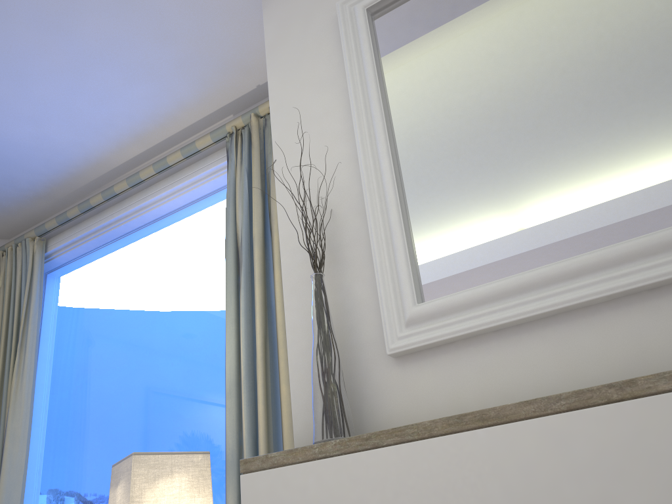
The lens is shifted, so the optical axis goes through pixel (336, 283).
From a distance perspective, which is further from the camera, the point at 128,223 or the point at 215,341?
the point at 128,223

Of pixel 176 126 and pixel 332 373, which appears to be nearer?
pixel 332 373

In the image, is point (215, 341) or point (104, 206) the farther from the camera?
point (104, 206)

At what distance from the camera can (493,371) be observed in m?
1.02

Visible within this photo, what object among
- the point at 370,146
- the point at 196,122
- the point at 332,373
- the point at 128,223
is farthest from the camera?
the point at 128,223

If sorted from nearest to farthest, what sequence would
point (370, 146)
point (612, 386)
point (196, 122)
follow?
point (612, 386)
point (370, 146)
point (196, 122)

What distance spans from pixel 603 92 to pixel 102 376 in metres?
2.02

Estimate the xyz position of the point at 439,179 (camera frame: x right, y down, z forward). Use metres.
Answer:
(0.21, -0.21, 1.18)

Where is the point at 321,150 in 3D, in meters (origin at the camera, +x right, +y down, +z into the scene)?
(-0.03, -0.32, 1.40)

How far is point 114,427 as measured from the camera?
2178 mm

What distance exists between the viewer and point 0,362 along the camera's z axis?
2.47 metres

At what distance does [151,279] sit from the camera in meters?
2.32

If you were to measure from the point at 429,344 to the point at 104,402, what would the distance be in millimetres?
1633

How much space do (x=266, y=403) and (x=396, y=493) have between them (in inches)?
29.5

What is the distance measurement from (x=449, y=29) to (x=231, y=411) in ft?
3.82

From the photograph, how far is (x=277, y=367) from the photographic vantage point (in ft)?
5.59

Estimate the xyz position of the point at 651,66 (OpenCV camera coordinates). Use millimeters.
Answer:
(554, -381, 1022)

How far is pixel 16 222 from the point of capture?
2744 millimetres

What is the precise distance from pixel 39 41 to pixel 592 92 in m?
1.65

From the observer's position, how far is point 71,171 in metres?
2.44

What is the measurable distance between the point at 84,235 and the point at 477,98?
1.93m

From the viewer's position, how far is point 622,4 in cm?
109

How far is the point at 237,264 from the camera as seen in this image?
1.89 m
